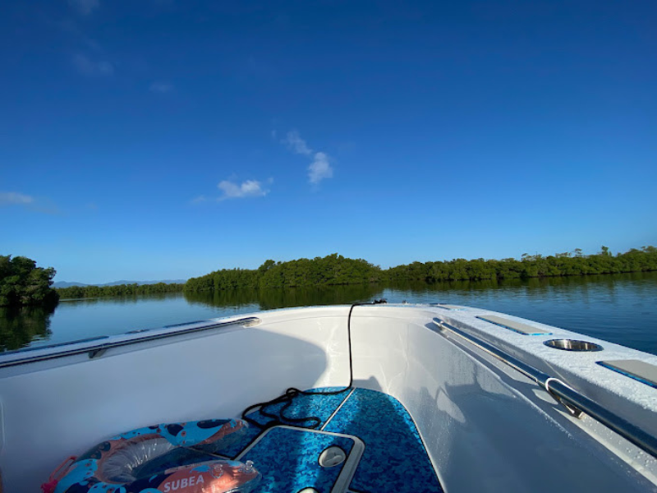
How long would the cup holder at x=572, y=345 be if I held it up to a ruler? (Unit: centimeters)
~9.5 centimeters
